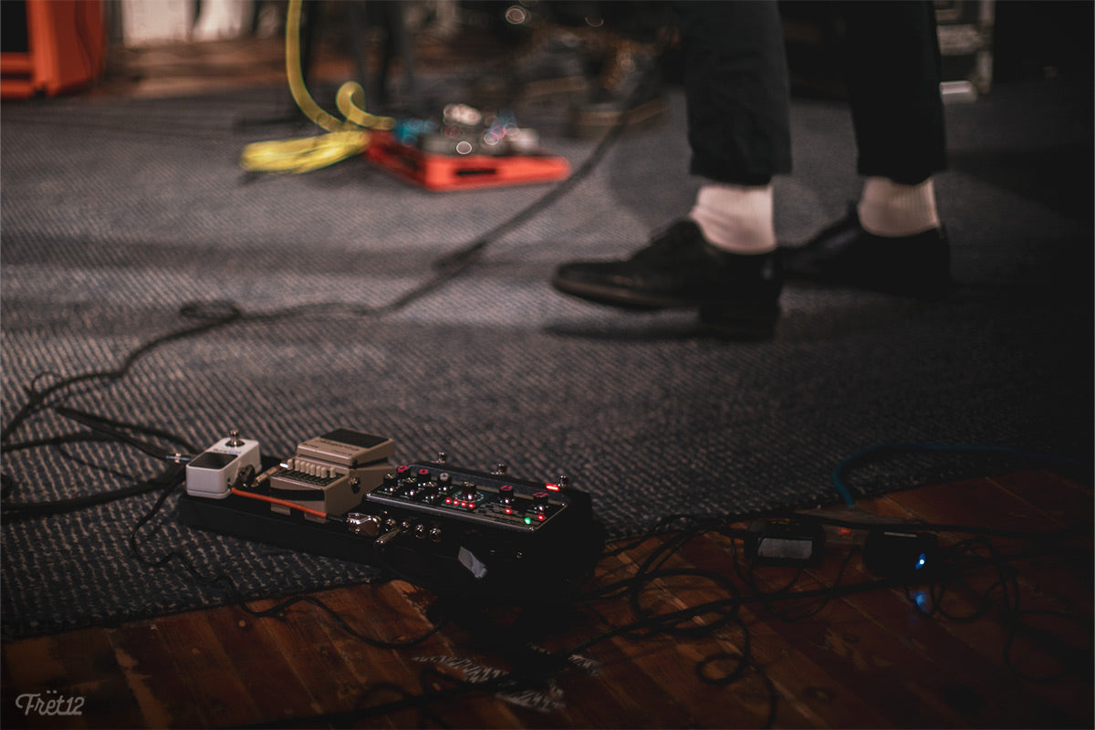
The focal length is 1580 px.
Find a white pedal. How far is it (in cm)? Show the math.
Pixel: (221, 466)
Edge pixels: (186, 493), (256, 441)
Size in the image = √((256 − 186)² + (493 − 441)²) = 87 px
Physical size ≈ 8.4 cm
Distance = focal length × physical size / size in the image = 1580 × 8.4 / 87 = 152.6 cm
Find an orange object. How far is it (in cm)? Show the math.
Pixel: (464, 166)
Edge pixels: (367, 158), (568, 173)
Size in the image = √((568 − 367)² + (173 − 158)²) = 202 px
Physical size ≈ 35.4 cm
Distance = focal length × physical size / size in the image = 1580 × 35.4 / 202 = 276.9 cm
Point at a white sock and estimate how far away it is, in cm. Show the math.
Pixel: (897, 207)
Edge pixels: (859, 204), (937, 212)
Size in the image = √((937 − 859)² + (212 − 204)²) = 78 px
Physical size ≈ 10.1 cm
Distance = focal length × physical size / size in the image = 1580 × 10.1 / 78 = 204.6 cm
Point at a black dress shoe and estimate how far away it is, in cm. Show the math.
Pixel: (685, 281)
Edge pixels: (558, 268), (777, 292)
Size in the image = √((777 − 558)² + (292 − 268)²) = 220 px
Physical size ≈ 27.4 cm
Distance = focal length × physical size / size in the image = 1580 × 27.4 / 220 = 196.8 cm
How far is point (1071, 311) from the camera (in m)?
2.06
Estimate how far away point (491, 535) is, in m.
1.43
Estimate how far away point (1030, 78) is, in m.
3.32
